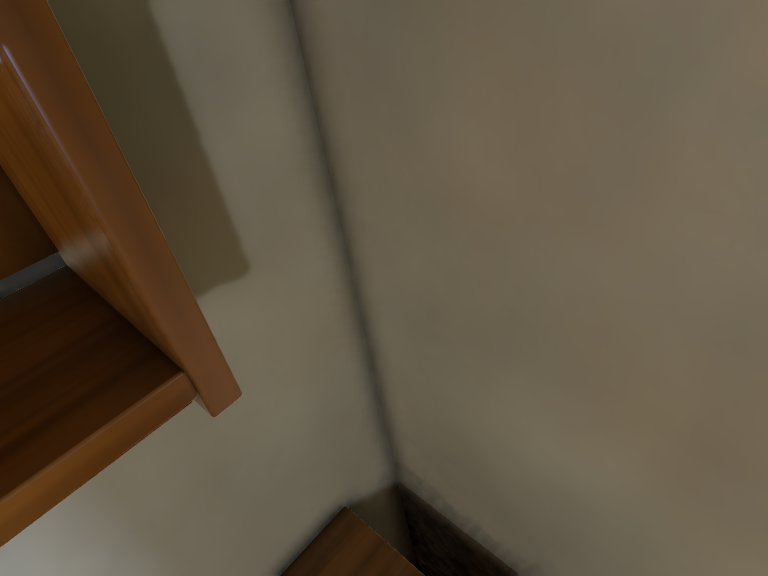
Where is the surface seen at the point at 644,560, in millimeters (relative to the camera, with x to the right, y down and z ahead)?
(255, 267, 479)

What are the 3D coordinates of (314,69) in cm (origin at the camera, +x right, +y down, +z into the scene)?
(-5.9, -18.5, 41.4)

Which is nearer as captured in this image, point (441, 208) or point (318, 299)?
point (441, 208)

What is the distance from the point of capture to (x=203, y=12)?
1.131 feet

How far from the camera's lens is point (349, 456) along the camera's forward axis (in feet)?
2.307

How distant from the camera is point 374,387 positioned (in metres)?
0.687

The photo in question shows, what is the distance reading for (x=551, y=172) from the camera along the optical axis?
314 millimetres

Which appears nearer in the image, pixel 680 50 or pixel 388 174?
pixel 680 50

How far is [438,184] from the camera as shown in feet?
1.276

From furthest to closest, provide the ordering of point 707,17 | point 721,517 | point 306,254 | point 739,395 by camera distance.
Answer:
1. point 306,254
2. point 721,517
3. point 739,395
4. point 707,17

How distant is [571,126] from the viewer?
0.288 meters

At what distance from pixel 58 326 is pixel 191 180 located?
15.4cm

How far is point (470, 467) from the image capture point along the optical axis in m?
0.627

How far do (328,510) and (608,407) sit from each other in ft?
1.545

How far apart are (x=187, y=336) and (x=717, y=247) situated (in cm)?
28.3

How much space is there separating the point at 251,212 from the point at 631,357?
1.078 feet

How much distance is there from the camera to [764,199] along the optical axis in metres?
0.242

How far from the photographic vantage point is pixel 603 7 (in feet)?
0.799

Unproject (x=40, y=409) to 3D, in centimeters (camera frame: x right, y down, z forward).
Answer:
(-16.0, 5.6, 22.7)

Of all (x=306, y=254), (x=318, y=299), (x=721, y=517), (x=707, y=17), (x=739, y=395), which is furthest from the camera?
(x=318, y=299)

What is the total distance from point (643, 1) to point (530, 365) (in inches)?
11.35

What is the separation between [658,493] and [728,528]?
0.050 m
